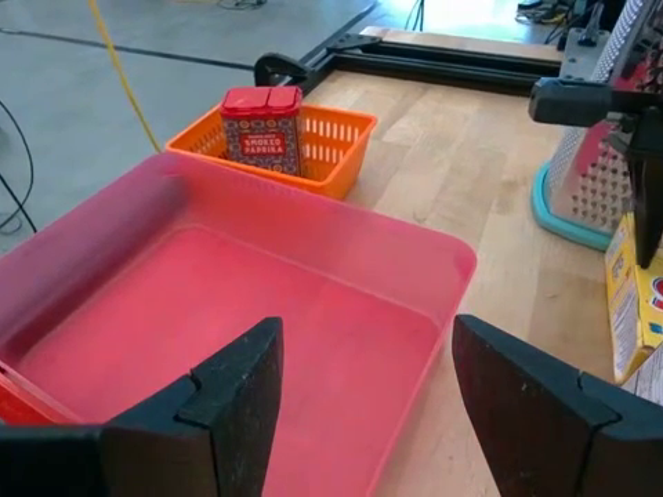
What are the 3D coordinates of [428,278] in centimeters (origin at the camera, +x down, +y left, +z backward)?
(1.9, -6.2, -28.6)

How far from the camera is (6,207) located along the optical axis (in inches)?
70.20

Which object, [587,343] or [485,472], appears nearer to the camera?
[485,472]

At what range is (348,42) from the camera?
62.0cm

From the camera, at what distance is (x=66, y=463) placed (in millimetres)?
36

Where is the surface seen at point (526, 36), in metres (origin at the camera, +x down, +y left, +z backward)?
(-1.380, -1.271, -2.923)

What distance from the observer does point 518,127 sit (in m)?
0.479

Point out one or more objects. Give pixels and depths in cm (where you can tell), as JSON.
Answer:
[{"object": "pink tray", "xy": [225, 332]}, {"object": "orange tray", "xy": [314, 138], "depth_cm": 42.1}, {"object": "red spice tin", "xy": [263, 127], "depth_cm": 36.7}]

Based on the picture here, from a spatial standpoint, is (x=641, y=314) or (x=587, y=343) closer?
(x=641, y=314)

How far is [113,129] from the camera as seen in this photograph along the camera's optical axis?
2231mm

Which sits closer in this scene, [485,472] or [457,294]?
[485,472]

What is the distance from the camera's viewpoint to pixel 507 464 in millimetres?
80

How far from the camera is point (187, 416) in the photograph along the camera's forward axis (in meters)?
0.060

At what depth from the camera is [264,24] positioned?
329.9 cm

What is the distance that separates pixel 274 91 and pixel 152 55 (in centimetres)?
301.8

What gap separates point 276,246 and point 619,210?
253 mm

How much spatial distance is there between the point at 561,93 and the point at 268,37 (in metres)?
3.215

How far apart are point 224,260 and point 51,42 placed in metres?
3.772
